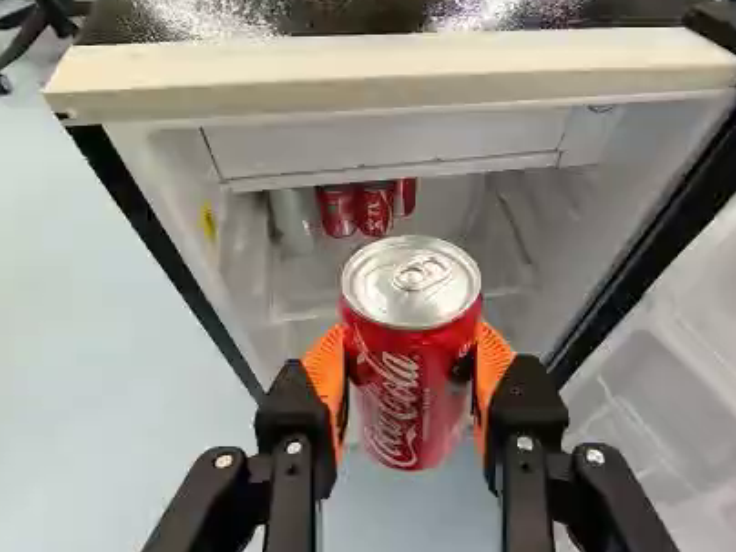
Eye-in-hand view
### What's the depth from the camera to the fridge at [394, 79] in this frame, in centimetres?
25.3 centimetres

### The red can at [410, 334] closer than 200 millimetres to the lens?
yes

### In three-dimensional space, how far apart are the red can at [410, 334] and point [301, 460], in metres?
0.046 metres

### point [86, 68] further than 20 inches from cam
no

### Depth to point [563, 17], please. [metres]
0.293 metres

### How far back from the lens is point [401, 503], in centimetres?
81.2 centimetres

